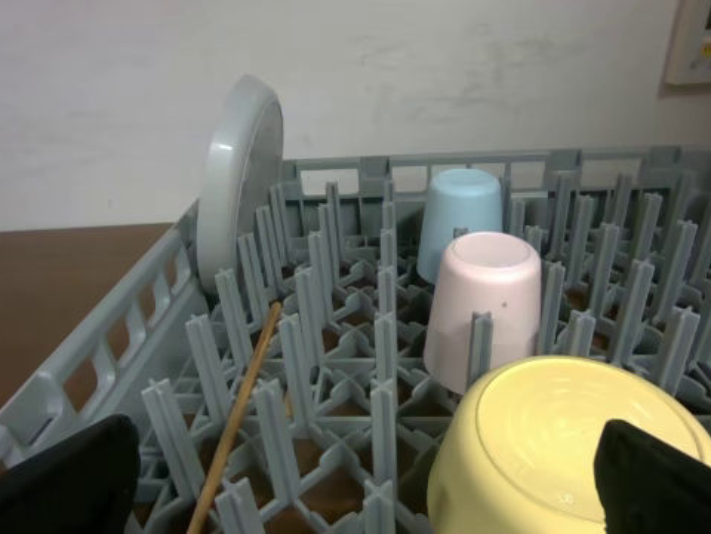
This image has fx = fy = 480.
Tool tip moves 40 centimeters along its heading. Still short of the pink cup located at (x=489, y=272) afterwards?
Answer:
No.
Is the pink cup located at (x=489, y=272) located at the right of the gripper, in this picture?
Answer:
Yes.
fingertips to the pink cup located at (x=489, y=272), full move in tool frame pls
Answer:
6.9 centimeters right, 4.4 centimeters down and 17.1 centimeters forward.
